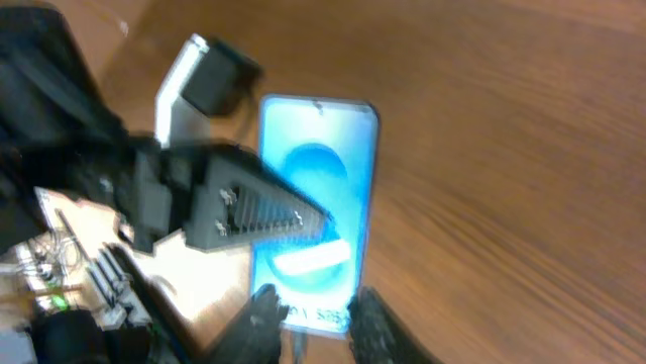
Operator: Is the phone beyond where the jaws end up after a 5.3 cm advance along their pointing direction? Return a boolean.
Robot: True
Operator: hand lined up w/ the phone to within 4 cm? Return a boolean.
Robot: True
